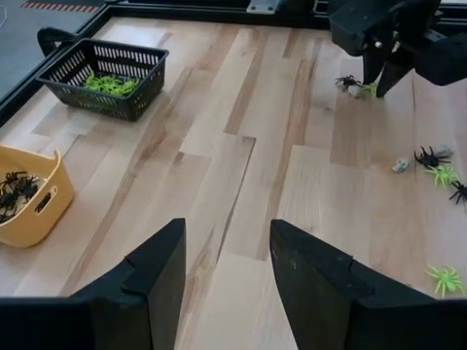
<question>To extend this photo's scene beyond the green spider near 447,276, continuing away from the gripper, should I add canvas on the right or left edge?</question>
<answer>right</answer>
<question>If the image were flipped top to bottom before planning, on which side, left or right, would the black spider near 466,192 appear?</question>
<answer>right</answer>
<question>Relative to the green spider near 447,276, is a rightward gripper move in the camera view a move toward or away from it?</question>
<answer>toward</answer>
